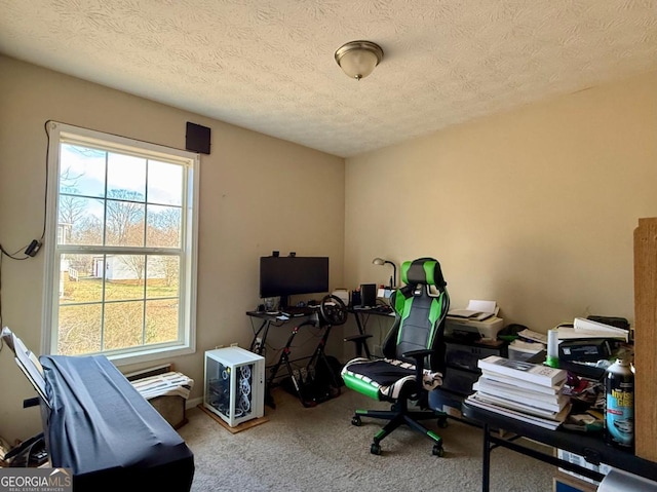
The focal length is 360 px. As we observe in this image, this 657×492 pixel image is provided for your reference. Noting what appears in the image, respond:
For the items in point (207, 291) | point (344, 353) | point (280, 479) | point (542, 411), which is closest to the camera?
point (542, 411)

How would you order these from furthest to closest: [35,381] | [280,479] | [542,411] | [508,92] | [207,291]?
[207,291] → [508,92] → [280,479] → [35,381] → [542,411]

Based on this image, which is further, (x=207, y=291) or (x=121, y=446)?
(x=207, y=291)

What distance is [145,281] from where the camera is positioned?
294 cm

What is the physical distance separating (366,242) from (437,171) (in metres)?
1.12

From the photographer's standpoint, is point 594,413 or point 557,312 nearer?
point 594,413

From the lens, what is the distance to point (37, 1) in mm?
1730

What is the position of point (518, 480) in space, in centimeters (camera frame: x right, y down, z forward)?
(110, 136, 208)

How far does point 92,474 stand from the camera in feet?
3.40

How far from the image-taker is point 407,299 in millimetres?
2938

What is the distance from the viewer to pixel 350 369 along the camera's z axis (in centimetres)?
262

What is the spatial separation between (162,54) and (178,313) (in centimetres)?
199

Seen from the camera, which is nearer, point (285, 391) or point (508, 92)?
point (508, 92)

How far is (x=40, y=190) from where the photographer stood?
93.7 inches

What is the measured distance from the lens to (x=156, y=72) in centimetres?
239

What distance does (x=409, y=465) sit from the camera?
223 cm

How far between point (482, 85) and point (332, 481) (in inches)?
109

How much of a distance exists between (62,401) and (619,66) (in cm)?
351

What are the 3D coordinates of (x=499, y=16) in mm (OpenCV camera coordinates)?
(861, -1153, 1810)

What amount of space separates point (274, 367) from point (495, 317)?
2056mm

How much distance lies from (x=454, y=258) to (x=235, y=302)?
2.08 metres

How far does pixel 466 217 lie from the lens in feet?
10.7

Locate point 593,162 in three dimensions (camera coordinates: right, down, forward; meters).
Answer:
(1.89, -0.59, 2.56)
